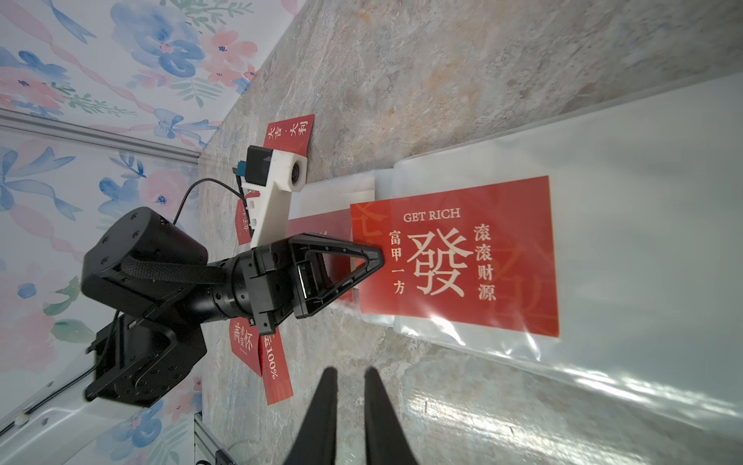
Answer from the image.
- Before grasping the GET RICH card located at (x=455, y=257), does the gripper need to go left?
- No
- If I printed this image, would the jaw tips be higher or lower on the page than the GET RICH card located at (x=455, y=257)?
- In the image, the jaw tips appear lower than the GET RICH card located at (x=455, y=257).
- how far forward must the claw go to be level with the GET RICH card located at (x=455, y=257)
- Along the tool axis, the GET RICH card located at (x=455, y=257) sits beyond the tool tip by 0.107 m.
